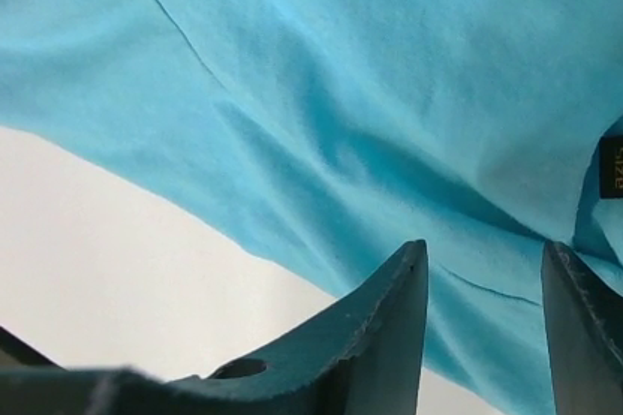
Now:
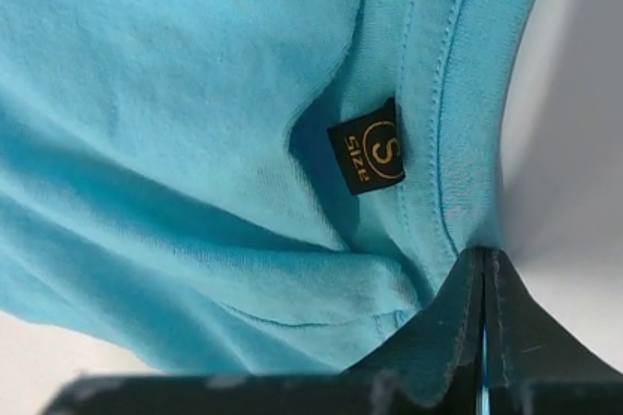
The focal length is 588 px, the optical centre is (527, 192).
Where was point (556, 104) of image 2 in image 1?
out of view
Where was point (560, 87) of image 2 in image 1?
out of view
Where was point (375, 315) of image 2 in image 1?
hidden
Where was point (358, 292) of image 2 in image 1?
hidden
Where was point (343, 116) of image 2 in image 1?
out of view
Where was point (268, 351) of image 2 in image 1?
[469, 320]
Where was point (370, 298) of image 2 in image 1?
hidden
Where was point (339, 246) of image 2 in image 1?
[575, 242]
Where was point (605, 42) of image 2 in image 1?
out of view
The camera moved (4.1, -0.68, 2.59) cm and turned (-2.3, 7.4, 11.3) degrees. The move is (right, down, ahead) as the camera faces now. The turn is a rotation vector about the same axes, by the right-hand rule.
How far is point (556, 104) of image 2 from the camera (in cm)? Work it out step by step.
In image 1: out of view, so can't triangulate
Depth by eye ~ 12.5 cm
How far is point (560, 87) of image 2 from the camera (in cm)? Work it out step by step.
In image 1: out of view, so can't triangulate
Depth by eye ~ 12.3 cm
